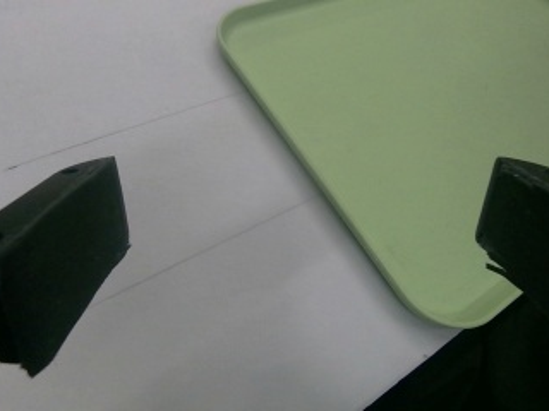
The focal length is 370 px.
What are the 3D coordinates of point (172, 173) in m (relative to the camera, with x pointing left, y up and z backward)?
(0.063, 0.019, -0.229)

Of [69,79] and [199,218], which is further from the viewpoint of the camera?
[69,79]

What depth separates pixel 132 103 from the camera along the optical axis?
9.77 inches

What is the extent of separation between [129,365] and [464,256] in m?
0.197

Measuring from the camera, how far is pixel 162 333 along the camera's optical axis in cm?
18.7

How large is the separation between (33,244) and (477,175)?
0.263m

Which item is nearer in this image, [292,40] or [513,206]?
[513,206]

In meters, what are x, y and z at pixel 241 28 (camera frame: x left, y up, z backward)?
(0.026, 0.137, -0.286)

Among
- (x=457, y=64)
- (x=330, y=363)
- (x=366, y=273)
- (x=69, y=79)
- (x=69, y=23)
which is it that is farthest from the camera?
(x=457, y=64)

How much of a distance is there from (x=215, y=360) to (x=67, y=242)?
136mm

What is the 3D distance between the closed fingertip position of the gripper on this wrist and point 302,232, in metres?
0.118

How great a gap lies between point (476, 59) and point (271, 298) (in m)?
0.263

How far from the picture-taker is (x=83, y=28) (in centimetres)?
27.2

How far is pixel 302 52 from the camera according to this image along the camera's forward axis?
283mm

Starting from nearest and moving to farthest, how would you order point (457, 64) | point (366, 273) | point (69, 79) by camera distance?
point (366, 273) → point (69, 79) → point (457, 64)

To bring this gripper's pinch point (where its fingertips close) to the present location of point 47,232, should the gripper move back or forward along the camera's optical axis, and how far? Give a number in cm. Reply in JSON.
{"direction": "back", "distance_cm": 4.4}

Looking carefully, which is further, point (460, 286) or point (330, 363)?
point (460, 286)

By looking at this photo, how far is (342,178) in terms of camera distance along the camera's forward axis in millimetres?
239

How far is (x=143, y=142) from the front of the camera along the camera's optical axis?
23.6 centimetres

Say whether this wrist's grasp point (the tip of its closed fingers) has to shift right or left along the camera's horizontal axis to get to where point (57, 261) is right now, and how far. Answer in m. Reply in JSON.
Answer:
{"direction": "left", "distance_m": 0.044}

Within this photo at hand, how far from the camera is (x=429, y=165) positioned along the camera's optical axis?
0.824 feet

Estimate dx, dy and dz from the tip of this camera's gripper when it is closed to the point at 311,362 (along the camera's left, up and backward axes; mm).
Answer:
(-14, -85, -83)

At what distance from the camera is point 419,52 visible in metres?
0.300

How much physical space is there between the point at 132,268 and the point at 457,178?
0.692 feet

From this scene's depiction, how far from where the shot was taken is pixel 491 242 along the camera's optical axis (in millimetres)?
87

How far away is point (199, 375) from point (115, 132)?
155 mm

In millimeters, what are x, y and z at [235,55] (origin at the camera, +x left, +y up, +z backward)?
(28, 110, -273)
